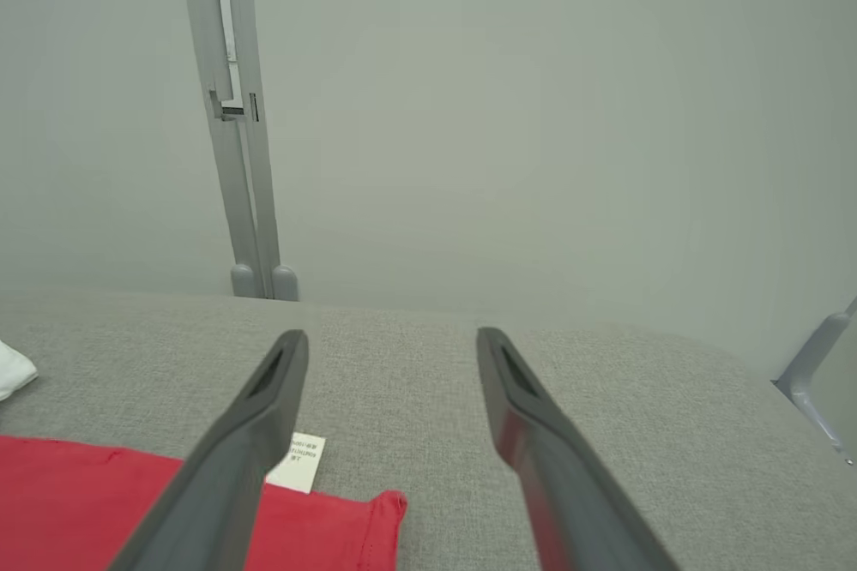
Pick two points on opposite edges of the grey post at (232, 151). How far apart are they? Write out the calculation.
True size ≈ 8.3 cm
Opposite edges: (213, 154), (268, 146)
Apparent size = √((268 − 213)² + (154 − 146)²) = 56 px
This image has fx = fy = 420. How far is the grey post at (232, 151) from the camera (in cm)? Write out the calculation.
Depth = focal length × true size ÷ apparent size = 420 × 8.3 ÷ 56 = 62.3 cm
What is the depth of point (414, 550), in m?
0.217
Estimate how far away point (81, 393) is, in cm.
28.9
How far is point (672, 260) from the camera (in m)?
0.642
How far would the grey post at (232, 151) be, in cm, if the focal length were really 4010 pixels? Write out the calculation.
Depth = focal length × true size ÷ apparent size = 4010 × 8.3 ÷ 56 = 594.3 cm
